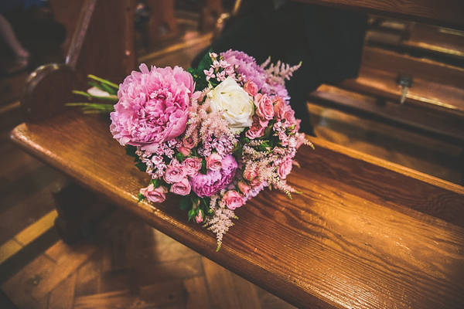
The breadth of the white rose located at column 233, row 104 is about 74 mm.
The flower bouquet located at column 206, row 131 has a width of 254 mm.
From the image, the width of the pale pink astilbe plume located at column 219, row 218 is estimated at 53 mm.
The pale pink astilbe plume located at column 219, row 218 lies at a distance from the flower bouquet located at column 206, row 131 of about 151 mm.
